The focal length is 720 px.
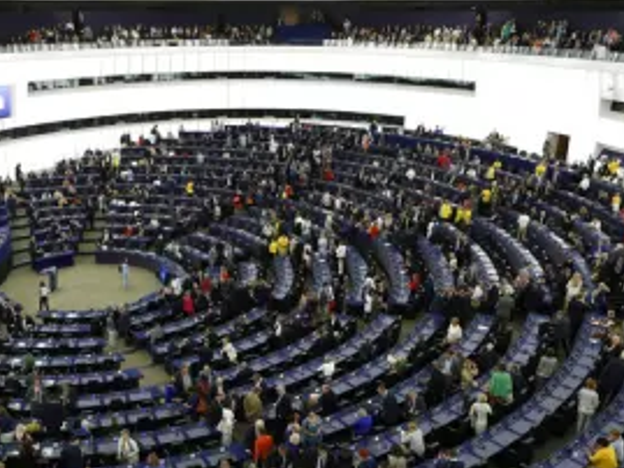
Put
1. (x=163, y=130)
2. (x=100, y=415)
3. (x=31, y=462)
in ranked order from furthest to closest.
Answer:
(x=163, y=130), (x=100, y=415), (x=31, y=462)

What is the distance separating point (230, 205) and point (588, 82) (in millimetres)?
13543

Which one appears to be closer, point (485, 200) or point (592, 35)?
point (485, 200)

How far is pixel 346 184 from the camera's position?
2649 centimetres

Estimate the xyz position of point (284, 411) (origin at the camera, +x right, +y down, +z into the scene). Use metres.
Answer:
(-0.46, 2.89, 11.41)

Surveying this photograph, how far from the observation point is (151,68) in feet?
112

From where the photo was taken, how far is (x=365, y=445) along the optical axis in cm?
1060

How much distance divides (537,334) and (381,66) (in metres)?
23.3

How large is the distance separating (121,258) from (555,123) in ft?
56.9

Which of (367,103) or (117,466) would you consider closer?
(117,466)

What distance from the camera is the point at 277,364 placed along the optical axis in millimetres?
13833

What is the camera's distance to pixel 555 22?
32865 millimetres

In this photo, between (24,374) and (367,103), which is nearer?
(24,374)

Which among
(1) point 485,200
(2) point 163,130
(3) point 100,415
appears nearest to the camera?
(3) point 100,415

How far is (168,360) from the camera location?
15.0 m

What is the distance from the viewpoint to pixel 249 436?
11.6 metres

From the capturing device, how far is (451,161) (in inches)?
1103

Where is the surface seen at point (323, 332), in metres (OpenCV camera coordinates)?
(0.21, 2.07, 14.88)

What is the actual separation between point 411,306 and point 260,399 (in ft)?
19.1

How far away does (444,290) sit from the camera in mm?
15838

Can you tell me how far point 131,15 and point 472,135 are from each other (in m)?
17.5

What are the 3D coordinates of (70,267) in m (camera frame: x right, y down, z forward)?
(-8.00, 1.10, 22.93)

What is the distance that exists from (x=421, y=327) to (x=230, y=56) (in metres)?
24.7
